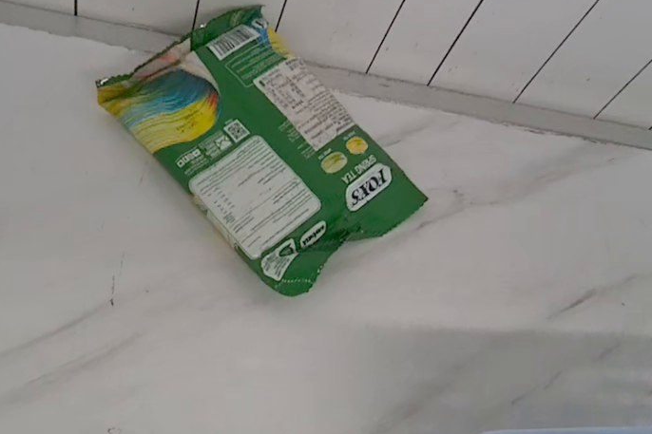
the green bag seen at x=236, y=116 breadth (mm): 159
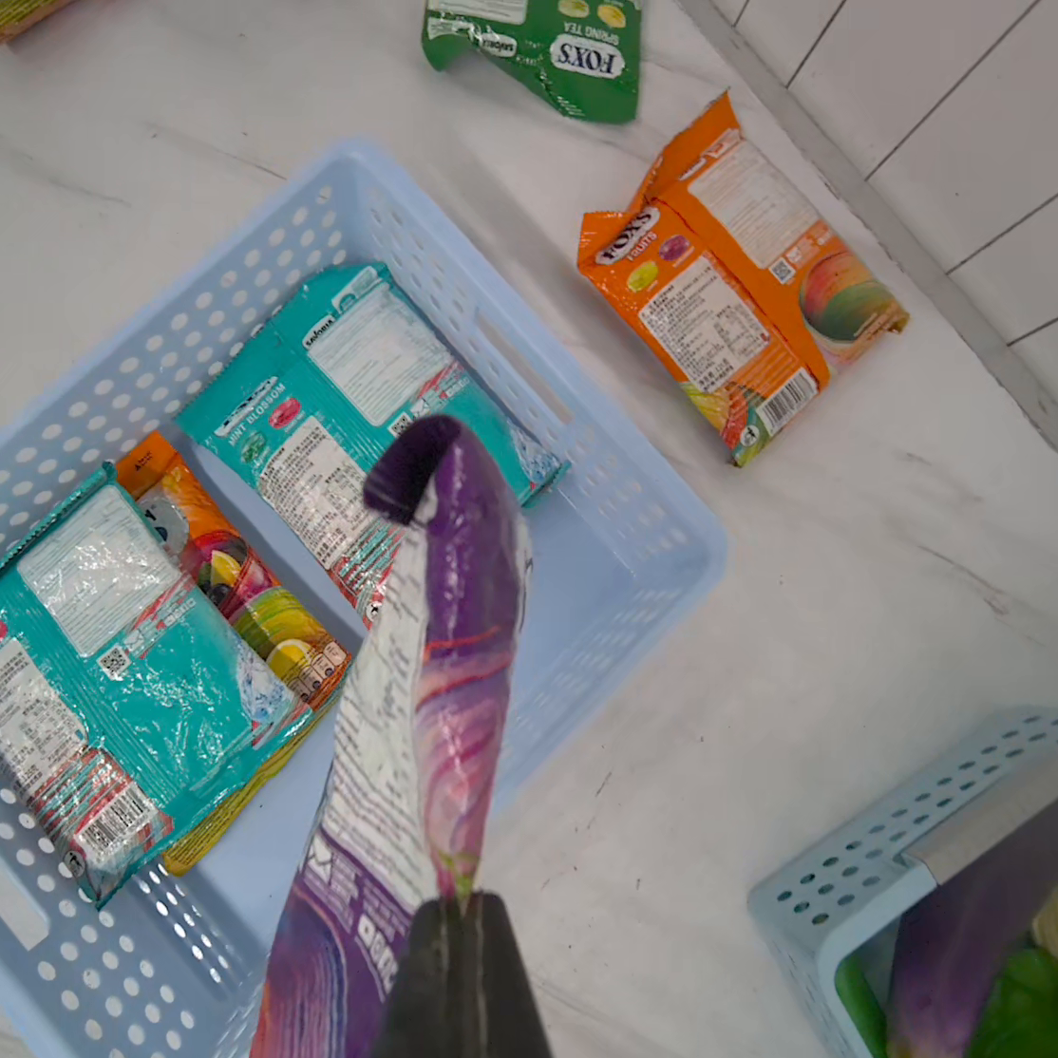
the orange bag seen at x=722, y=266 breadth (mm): 150
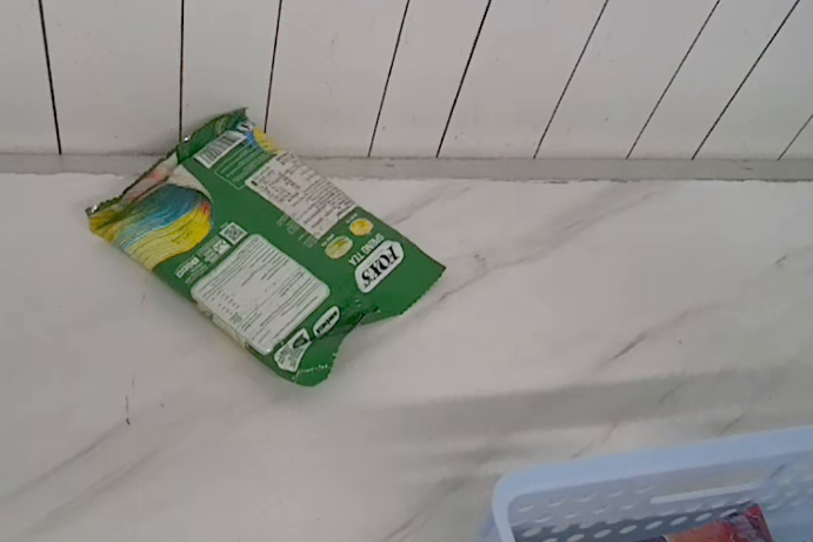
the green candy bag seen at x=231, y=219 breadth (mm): 158
